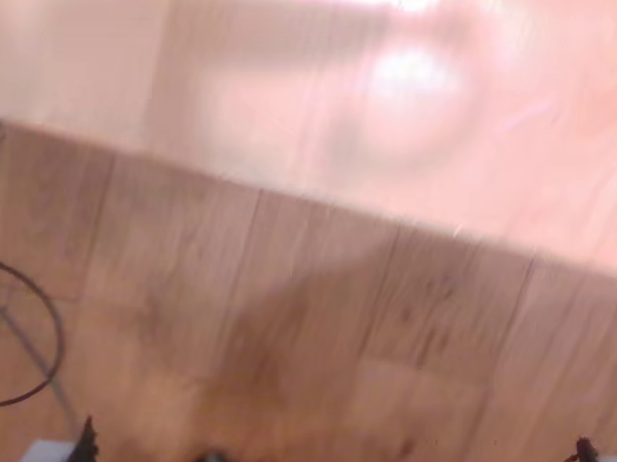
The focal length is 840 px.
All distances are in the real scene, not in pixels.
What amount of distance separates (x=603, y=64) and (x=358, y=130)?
9.2cm

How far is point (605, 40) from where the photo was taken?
30.2 centimetres

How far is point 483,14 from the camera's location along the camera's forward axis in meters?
0.30

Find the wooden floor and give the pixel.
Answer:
[343,339]

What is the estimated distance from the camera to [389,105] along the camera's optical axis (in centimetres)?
30.6

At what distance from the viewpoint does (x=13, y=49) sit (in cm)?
29.3

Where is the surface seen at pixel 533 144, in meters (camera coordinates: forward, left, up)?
(0.313, -0.084, 0.032)

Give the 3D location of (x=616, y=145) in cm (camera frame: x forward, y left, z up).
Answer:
(31.4, -11.5, 3.2)

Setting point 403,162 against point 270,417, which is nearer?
point 403,162

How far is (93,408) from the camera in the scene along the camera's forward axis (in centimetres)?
96.8

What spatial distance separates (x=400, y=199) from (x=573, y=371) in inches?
27.95

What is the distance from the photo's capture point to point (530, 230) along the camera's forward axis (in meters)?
0.32

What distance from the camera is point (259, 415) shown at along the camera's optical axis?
0.97m

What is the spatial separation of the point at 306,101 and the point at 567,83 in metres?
0.10

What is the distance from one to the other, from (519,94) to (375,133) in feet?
0.18

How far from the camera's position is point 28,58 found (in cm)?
29.4
